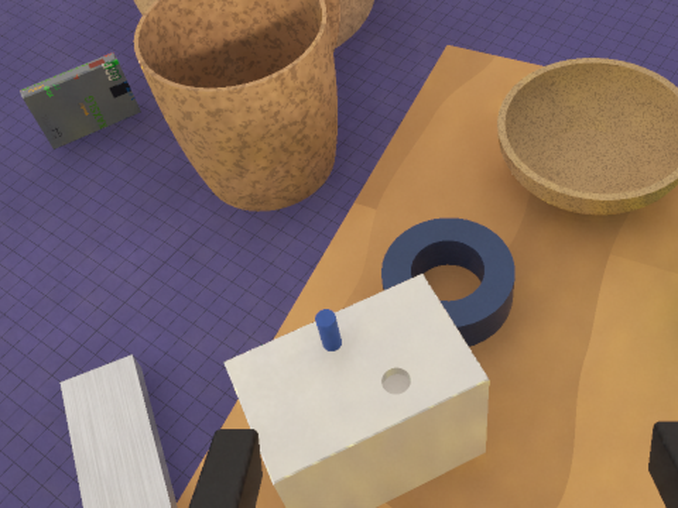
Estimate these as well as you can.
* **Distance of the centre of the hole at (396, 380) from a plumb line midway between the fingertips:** 64mm
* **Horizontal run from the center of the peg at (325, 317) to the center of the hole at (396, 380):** 27mm
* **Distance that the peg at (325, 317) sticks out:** 17mm
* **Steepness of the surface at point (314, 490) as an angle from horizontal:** 90°
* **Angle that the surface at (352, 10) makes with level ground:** 81°
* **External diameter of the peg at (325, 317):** 7mm
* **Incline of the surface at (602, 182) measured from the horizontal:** 0°
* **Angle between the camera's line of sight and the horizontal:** 53°
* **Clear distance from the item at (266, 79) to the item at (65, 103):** 47mm
